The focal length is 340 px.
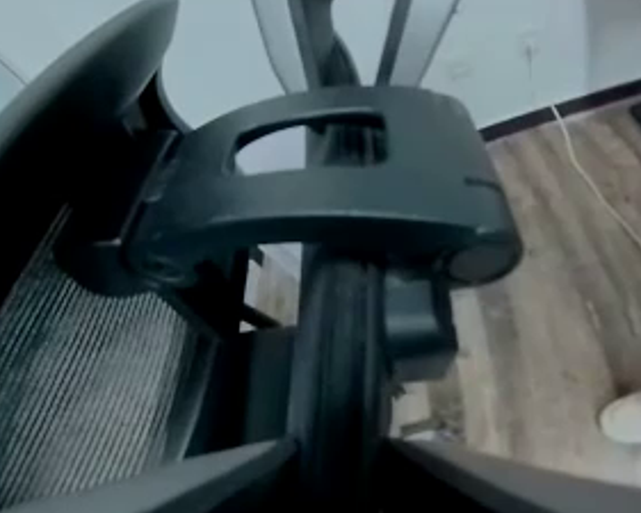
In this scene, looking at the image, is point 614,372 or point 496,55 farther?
point 496,55

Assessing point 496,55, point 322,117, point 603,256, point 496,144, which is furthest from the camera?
point 496,144

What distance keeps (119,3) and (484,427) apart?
1.697 m

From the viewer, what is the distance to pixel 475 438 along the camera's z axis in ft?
2.669

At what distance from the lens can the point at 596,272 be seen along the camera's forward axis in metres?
0.875

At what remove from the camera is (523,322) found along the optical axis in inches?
36.21

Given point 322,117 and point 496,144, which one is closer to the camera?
point 322,117

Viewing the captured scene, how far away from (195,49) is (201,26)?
82mm

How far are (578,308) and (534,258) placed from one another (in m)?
0.216

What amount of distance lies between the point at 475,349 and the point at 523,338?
0.144 metres

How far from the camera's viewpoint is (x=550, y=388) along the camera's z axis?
2.575 feet

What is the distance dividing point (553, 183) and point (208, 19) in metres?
1.294

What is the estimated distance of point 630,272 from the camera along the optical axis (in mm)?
814

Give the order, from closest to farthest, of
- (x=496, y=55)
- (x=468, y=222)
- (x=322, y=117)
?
(x=468, y=222) → (x=322, y=117) → (x=496, y=55)

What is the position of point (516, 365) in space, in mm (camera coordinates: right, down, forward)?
(555, 304, 865)

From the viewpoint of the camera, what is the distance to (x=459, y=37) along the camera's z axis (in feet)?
3.400

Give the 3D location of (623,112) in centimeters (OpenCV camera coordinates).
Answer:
(123.1, -60.4, 108.7)

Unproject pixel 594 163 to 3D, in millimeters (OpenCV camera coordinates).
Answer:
(1004, -357, 1058)

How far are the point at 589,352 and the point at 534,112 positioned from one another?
0.973 m

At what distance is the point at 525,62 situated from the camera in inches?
42.87

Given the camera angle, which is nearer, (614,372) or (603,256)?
(614,372)

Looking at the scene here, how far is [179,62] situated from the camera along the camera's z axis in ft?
3.420

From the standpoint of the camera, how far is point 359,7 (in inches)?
37.08
